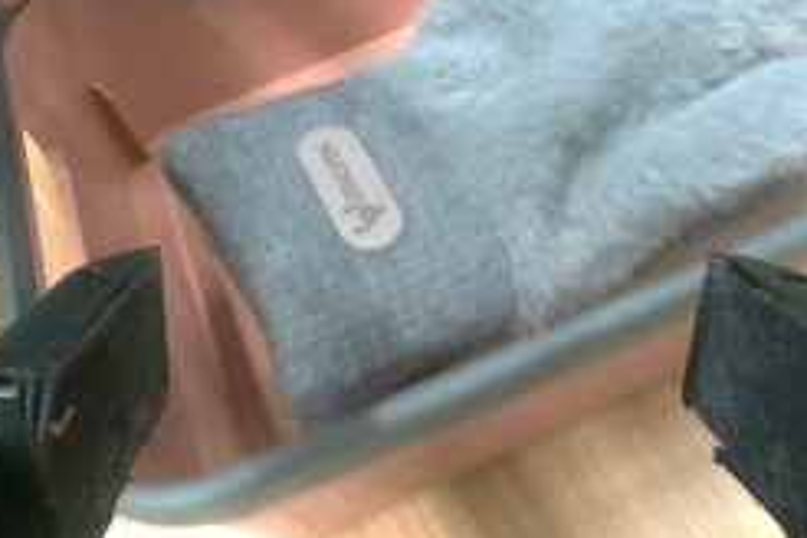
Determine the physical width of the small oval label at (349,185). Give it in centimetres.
Approximately 1.7 cm
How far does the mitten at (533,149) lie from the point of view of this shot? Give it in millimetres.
Approximately 182 mm
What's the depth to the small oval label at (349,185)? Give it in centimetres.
Approximately 17.4 cm
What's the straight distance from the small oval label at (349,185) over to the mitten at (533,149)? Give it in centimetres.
Approximately 4.9 cm
